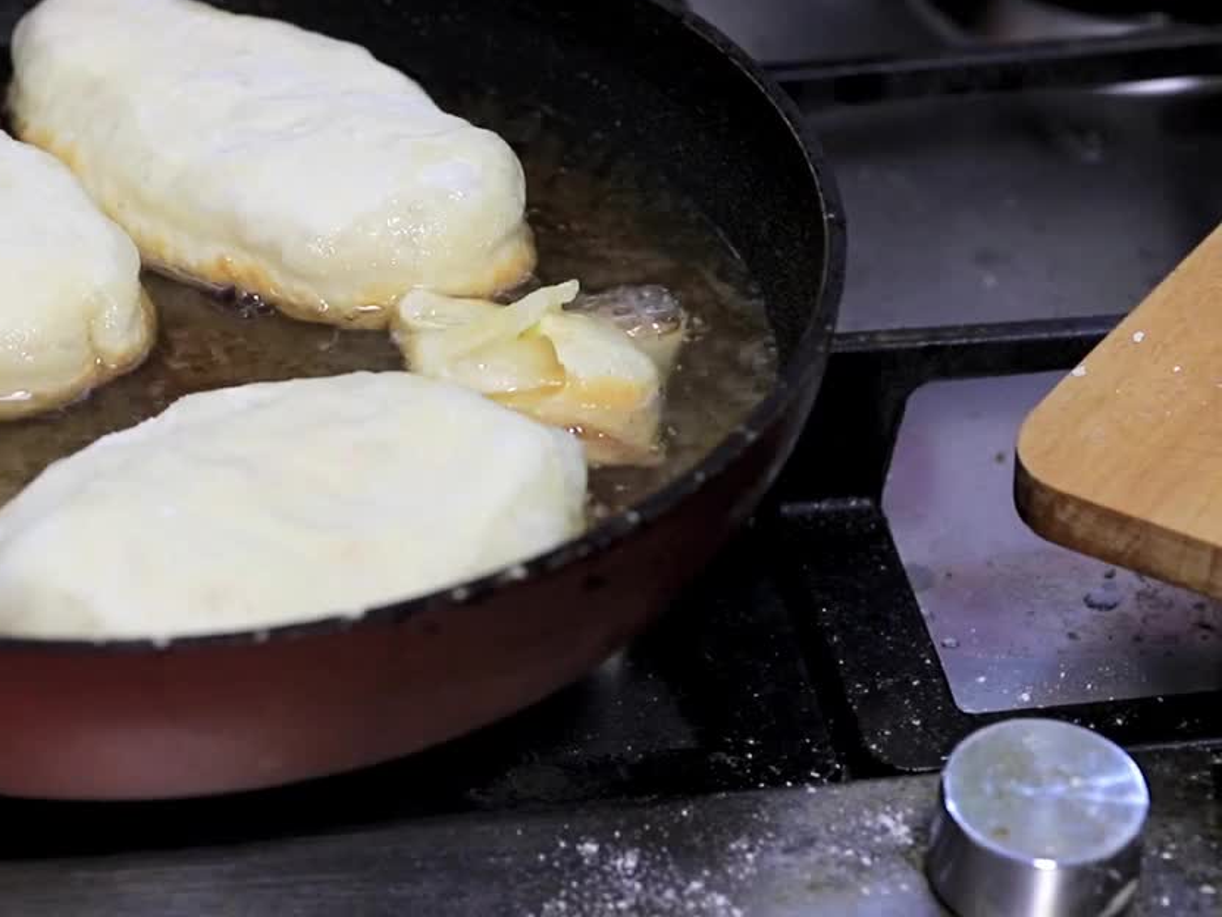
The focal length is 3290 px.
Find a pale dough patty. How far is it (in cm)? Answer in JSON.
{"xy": [275, 509], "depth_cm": 61.5}
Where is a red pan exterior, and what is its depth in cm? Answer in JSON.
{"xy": [127, 687], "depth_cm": 56.7}
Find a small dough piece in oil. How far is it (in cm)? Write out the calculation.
Location: (555, 360)
Endpoints: (394, 319), (664, 390)
Size in pixels = √((664 - 394)² + (390 - 319)²) = 279 px
Real size ≈ 5.8 cm
Depth = focal length · real size / size in pixels = 3290 · 5.8 / 279 = 68.4 cm
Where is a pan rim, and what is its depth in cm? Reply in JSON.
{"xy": [403, 610], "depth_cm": 56.4}
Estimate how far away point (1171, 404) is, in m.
0.676
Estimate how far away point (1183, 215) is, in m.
0.825
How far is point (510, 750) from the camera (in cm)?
66.5
